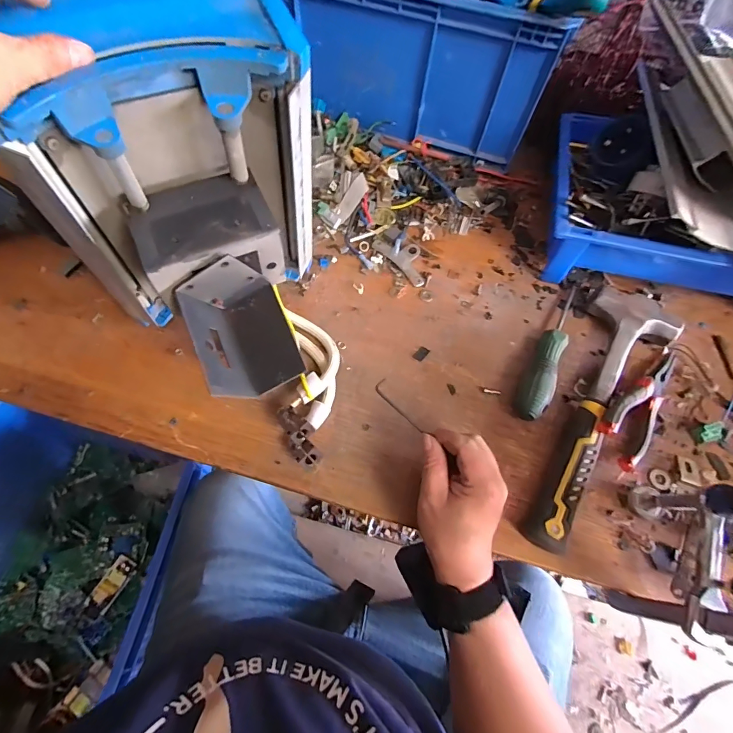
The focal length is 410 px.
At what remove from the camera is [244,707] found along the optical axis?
0.285m

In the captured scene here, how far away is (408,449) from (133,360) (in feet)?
1.056

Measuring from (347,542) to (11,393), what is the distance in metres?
0.783

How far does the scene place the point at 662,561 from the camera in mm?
392

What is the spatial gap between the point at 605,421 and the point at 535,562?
0.496ft

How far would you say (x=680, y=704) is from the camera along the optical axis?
878mm

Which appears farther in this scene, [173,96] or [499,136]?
[499,136]

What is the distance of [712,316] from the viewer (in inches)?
19.76

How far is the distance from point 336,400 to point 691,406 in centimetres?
37.8

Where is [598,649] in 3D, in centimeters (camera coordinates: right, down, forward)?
(49.1, 60.1, 91.9)

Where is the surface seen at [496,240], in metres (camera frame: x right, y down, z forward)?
(0.169, -0.167, 0.542)

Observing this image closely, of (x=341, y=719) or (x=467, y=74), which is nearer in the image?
(x=341, y=719)

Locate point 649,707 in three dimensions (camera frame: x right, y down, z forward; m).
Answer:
(0.563, 0.682, 0.875)

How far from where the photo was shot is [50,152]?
25.6 cm

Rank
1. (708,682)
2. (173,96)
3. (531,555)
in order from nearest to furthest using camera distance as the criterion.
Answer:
1. (173,96)
2. (531,555)
3. (708,682)

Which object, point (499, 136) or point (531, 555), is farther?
point (499, 136)

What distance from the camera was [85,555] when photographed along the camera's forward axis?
31.70 inches

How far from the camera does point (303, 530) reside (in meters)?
1.011

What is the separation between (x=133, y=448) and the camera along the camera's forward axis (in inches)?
36.73

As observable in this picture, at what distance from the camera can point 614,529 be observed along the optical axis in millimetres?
406

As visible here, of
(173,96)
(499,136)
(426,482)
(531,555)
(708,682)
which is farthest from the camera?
(708,682)

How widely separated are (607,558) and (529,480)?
9.1 cm

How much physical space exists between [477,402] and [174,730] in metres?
0.363
